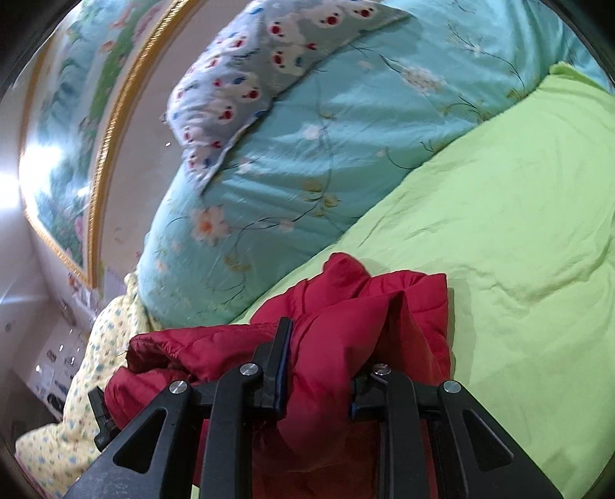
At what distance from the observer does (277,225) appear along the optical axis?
1.558 feet

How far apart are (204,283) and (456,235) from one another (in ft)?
1.877

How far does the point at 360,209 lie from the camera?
1.445ft

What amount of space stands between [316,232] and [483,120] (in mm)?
415

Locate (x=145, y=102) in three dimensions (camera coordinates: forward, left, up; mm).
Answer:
(477, 528, 508)

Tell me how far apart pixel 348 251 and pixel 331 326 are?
1.159 feet

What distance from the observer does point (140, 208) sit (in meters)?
0.726

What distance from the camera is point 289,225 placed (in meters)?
0.474

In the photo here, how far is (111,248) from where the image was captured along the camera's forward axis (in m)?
0.867

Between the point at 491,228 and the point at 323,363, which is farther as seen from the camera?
the point at 491,228

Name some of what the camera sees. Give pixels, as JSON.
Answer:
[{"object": "yellow blanket", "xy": [77, 403]}]

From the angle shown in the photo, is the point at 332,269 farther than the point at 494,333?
Yes

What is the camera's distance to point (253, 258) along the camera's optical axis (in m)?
0.521

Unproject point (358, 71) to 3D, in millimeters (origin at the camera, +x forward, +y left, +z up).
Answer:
(316, -84, 343)

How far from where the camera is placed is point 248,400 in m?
0.067

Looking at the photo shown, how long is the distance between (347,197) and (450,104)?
275 millimetres

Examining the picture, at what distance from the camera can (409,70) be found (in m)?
0.289
